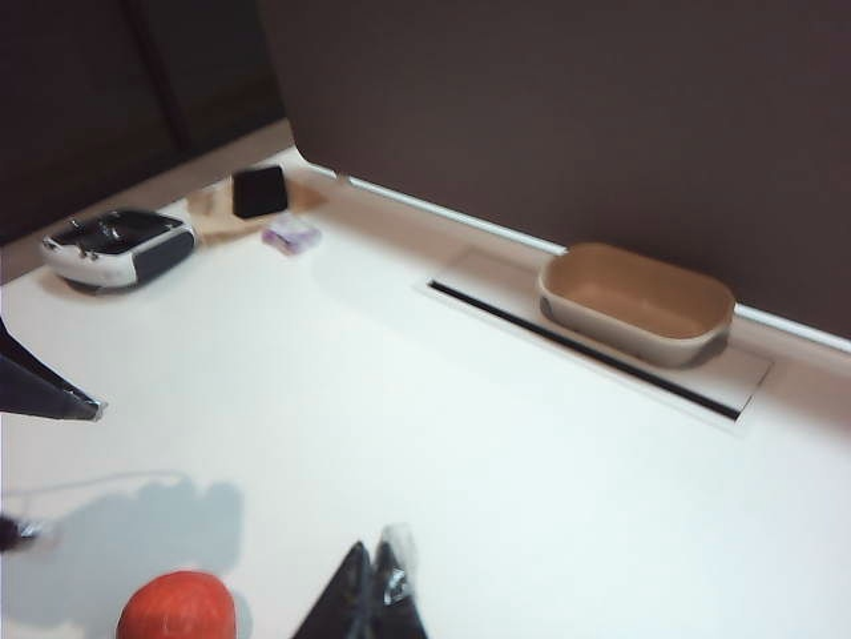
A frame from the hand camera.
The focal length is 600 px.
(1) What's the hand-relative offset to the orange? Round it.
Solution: 16 cm to the left, 27 cm down and 17 cm forward
